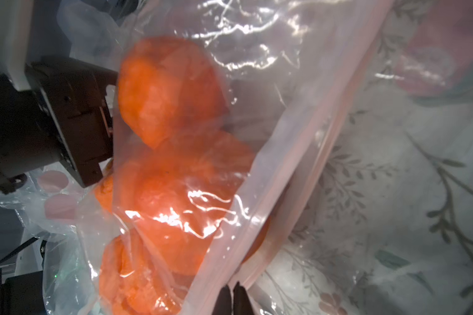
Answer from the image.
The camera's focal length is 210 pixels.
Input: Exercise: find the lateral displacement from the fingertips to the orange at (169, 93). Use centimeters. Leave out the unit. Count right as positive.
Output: -3.5
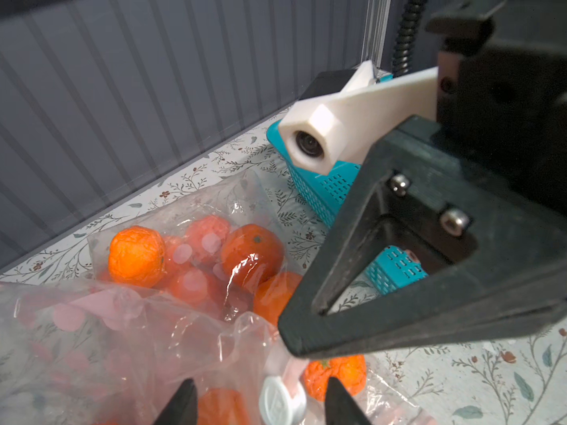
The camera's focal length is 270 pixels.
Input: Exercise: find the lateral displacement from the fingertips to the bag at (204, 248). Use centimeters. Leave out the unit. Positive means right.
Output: -6.8
